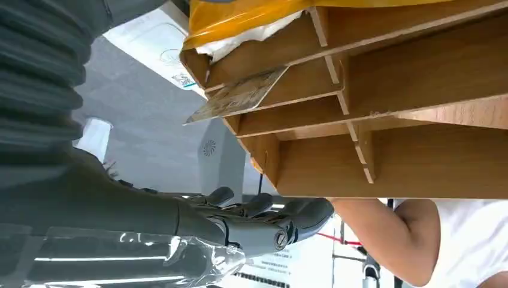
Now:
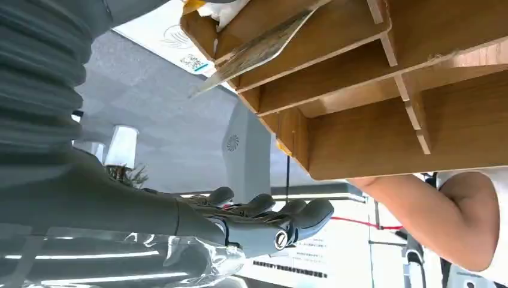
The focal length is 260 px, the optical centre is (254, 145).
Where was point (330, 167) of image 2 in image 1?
[295, 185]
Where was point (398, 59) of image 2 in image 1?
[349, 110]
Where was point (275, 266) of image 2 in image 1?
[239, 274]
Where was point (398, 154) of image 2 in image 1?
[350, 180]
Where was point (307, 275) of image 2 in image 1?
[269, 285]
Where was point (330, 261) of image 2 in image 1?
[295, 272]
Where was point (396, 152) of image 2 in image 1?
[348, 179]
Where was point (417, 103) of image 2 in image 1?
[365, 141]
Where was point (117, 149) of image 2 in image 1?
[88, 141]
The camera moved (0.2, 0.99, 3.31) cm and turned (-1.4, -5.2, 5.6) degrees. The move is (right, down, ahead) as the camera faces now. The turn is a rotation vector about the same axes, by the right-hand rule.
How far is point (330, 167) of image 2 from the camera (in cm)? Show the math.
Match in image 1: (295, 185)
Lens distortion: small
Without the rotation = (295, 185) rotated by (1.4, 5.2, -5.6) degrees = (323, 174)
Shift in x = 323 − 330 = -7 px, too small to triangulate
Estimated depth ≈ 22.8 cm
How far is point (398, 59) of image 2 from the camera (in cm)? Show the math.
Match in image 1: (349, 110)
Lens distortion: small
Without the rotation = (349, 110) rotated by (1.4, 5.2, -5.6) degrees = (373, 91)
Shift in y = 91 − 59 = 32 px
Pixels from centre = 91 − 145 = -54 px
Depth = (focal length × move down − pixels from centre × move ahead) / shift = (260 × 0.99 − (-54) × 3.31) / 32 = (257.4 − (-178.74)) / 32 = 436.14 / 32 = 13.6 cm
